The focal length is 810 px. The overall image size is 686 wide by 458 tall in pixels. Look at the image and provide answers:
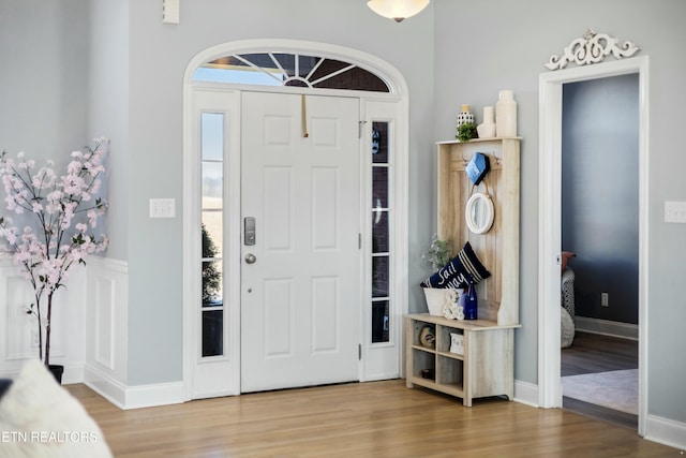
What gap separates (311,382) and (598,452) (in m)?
2.12

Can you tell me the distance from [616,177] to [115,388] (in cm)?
485

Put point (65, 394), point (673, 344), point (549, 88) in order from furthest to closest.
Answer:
point (549, 88) > point (673, 344) > point (65, 394)

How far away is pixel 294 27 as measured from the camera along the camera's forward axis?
18.1 ft

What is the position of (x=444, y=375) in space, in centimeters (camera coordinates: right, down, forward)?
(68, 99, 544)

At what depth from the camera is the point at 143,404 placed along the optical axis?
5062 mm

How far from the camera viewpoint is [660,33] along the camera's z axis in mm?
4309

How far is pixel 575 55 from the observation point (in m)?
4.82

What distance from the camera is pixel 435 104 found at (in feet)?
19.7

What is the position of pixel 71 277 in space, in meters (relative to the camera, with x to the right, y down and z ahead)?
(-1.92, 0.34, 5.71)

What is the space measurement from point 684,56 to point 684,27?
15 centimetres

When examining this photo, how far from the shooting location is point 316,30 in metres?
5.58

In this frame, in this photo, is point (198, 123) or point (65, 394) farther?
point (198, 123)

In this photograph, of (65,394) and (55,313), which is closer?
(65,394)

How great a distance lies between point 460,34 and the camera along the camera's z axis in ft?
18.9

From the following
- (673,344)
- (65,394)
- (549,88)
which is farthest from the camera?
(549,88)

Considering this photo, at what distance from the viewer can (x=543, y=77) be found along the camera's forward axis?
5.05 meters

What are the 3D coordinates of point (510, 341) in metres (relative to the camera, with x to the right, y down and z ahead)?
(1.09, 0.73, 5.27)

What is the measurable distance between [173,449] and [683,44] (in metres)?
3.37

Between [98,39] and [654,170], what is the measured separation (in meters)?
3.68

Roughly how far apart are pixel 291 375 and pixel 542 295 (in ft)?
5.83

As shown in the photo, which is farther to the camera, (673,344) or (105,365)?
(105,365)

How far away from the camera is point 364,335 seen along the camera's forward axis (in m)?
5.81
